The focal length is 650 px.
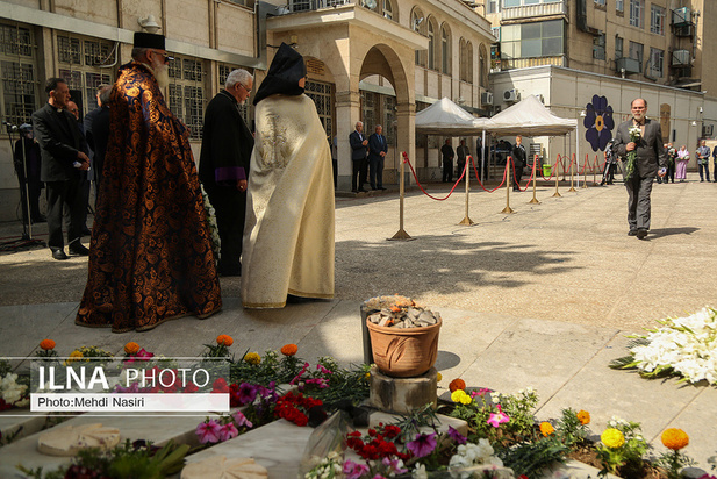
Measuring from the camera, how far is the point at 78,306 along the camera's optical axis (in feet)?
16.4

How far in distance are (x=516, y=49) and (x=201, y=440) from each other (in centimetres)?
3953

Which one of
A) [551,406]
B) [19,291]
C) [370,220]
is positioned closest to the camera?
[551,406]

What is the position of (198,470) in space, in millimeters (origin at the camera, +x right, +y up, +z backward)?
(-593, -853, -2412)

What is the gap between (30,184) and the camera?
36.4 ft

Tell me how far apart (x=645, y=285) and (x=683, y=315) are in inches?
42.9

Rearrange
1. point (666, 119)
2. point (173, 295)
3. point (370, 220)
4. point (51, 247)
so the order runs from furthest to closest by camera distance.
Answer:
point (666, 119), point (370, 220), point (51, 247), point (173, 295)

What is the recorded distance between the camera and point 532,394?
3.25 metres

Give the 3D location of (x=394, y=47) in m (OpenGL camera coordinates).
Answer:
(1.09, 5.81, -19.70)

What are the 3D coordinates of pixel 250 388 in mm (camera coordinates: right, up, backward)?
(-535, -739, -3229)

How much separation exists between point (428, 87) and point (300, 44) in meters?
10.8

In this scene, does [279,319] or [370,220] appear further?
[370,220]

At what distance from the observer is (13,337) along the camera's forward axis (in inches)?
179

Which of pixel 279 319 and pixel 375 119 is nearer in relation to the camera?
pixel 279 319

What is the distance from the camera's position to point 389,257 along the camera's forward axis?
291 inches

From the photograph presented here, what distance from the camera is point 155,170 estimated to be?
4.47 metres

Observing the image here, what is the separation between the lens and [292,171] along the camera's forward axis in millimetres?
4773

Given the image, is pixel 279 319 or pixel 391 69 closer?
pixel 279 319

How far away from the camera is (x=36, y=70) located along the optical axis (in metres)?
12.1

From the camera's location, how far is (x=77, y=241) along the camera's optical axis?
296 inches

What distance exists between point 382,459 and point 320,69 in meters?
19.5

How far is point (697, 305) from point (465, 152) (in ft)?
71.2

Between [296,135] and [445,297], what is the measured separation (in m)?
1.80
